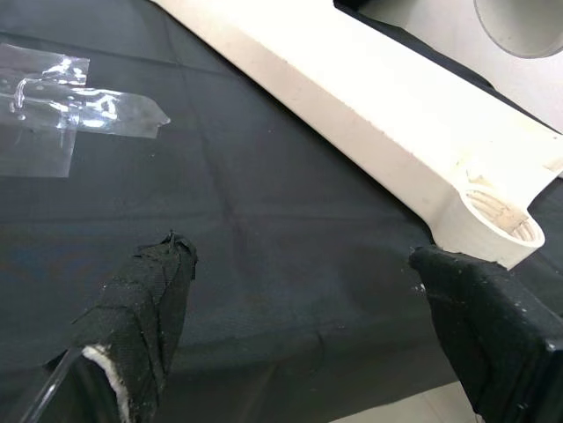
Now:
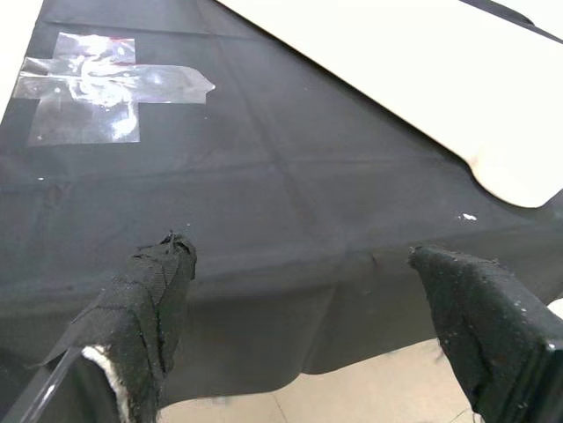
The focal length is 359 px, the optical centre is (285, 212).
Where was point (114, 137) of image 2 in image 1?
[38, 170]
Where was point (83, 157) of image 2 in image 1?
out of view
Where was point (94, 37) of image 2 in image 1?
[42, 53]
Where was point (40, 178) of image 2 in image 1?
out of view
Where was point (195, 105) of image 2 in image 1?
[143, 139]
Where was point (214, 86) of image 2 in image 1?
[169, 120]
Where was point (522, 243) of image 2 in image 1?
hidden
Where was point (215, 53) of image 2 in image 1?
[177, 84]
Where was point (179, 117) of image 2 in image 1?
[121, 152]
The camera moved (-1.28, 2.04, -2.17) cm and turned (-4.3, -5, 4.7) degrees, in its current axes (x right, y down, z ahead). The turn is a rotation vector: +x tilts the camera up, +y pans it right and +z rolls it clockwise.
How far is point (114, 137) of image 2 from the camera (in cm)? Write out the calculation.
Same point in image 1: (38, 170)
Lens distortion: small
Without the rotation = (38, 170) rotated by (4.3, 5, -4.7) degrees = (76, 164)
Shift in x = 76 - 114 = -38 px
Pixels from centre = 76 - 285 = -209 px
Depth = (focal length * move right - pixels from centre * move ahead) / shift = (359 * (-1.28) - (-209) * (-2.17)) / (-38) = (-459.52 - 453.53) / (-38) = -913.05 / (-38) = 24.0 cm
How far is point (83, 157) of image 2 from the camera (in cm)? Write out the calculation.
Same point in image 1: out of view, so can't triangulate
Depth by eye ≈ 21.4 cm
